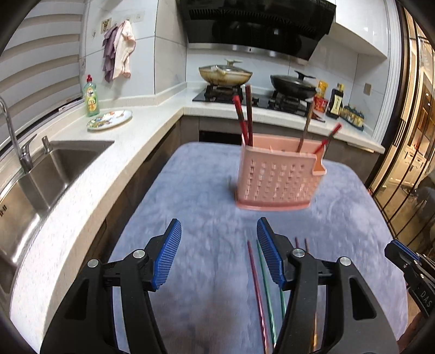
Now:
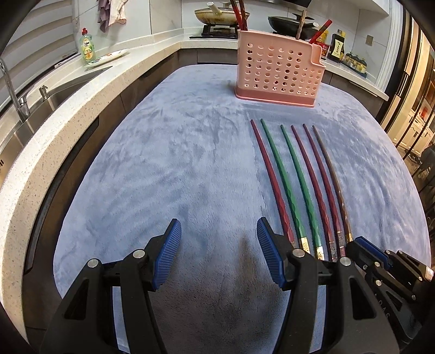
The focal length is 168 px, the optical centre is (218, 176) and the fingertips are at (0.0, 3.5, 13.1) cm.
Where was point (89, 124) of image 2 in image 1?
[98, 230]
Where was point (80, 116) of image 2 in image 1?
[89, 226]
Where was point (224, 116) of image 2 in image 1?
[223, 236]
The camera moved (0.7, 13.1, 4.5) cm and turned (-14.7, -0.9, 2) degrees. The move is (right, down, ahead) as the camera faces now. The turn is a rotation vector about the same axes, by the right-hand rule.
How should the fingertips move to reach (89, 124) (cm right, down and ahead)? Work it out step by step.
Same point in image 1: (98, 230)
Lens distortion: too large to triangulate
Depth by eye ≈ 21.7 cm
Right of the camera ≈ -22.2 cm
Down from the camera ≈ -9.0 cm
Offset = (right, down, depth) − fingertips = (-22.2, -9.0, 21.7) − (0.0, 3.5, 13.1) = (-22.2, -12.5, 8.6) cm
Between the fingers? no
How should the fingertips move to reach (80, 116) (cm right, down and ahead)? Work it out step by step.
Same point in image 1: (89, 226)
Lens distortion: too large to triangulate
Depth by eye ≈ 19.0 cm
Right of the camera ≈ -22.2 cm
Down from the camera ≈ -9.7 cm
Offset = (right, down, depth) − fingertips = (-22.2, -9.7, 19.0) − (0.0, 3.5, 13.1) = (-22.2, -13.2, 5.9) cm
Between the fingers? no
